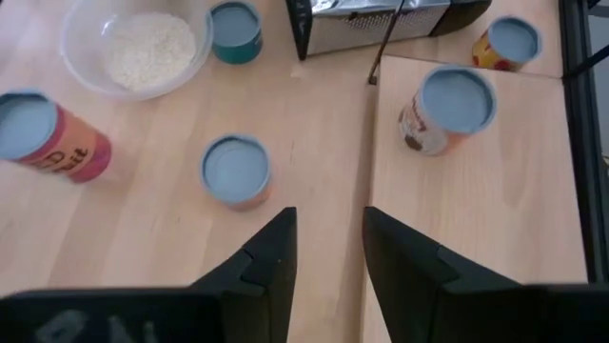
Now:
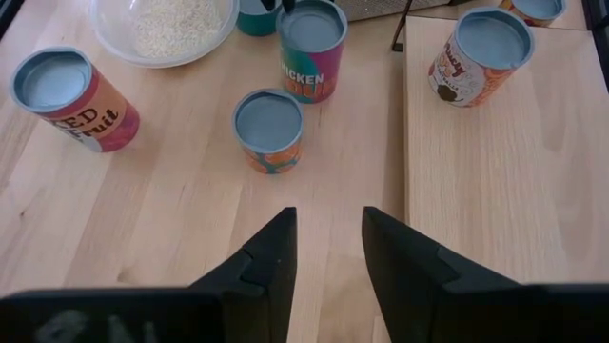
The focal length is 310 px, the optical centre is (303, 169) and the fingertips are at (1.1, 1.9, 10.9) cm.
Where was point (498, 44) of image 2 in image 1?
[462, 103]
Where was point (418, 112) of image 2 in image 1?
[385, 157]
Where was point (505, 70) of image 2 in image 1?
[465, 133]
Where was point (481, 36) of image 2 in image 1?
[447, 94]
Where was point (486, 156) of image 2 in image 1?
[447, 209]
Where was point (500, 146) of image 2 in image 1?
[462, 198]
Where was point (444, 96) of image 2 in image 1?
[412, 145]
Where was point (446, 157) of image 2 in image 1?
[409, 207]
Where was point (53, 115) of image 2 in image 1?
[20, 161]
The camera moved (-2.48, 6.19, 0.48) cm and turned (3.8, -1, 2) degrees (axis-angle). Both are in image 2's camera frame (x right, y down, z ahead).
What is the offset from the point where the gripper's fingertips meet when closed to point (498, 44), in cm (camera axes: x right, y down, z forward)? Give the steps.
Same point in image 1: (462, 103)
Lens distortion: small
Corrected for the turn = (462, 103) rotated by (-3.8, 1, -2) degrees = (465, 118)
Disparity in y = 118 - 44 = 74 px
Pixels from centre = 118 - 169 = -51 px
Depth = (focal length × move down - pixels from centre × move ahead) / disparity = (310 × 6.19 - (-51) × 0.48) / 74 = (1918.9 - (-24.48)) / 74 = 1943.38 / 74 = 26.3 cm
Right of the camera ≈ 16.7 cm
Down from the camera ≈ -10.8 cm
Offset = (right, down, depth) - fingertips = (16.7, -10.8, 26.3) - (1.1, 1.9, 10.9) = (15.6, -12.7, 15.4) cm
Between the fingers? no
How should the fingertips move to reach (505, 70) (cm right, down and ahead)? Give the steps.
Same point in image 1: (465, 133)
Lens distortion: small
Corrected for the turn = (465, 133) rotated by (-3.8, 1, -2) degrees = (470, 148)
Disparity in y = 148 - 70 = 78 px
Pixels from centre = 148 - 169 = -21 px
Depth = (focal length × move down - pixels from centre × move ahead) / disparity = (310 × 6.19 - (-21) × 0.48) / 78 = (1918.9 - (-10.08)) / 78 = 1928.98 / 78 = 24.7 cm
Right of the camera ≈ 16.3 cm
Down from the camera ≈ -8.1 cm
Offset = (right, down, depth) - fingertips = (16.3, -8.1, 24.7) - (1.1, 1.9, 10.9) = (15.2, -10.0, 13.8) cm
Between the fingers? no
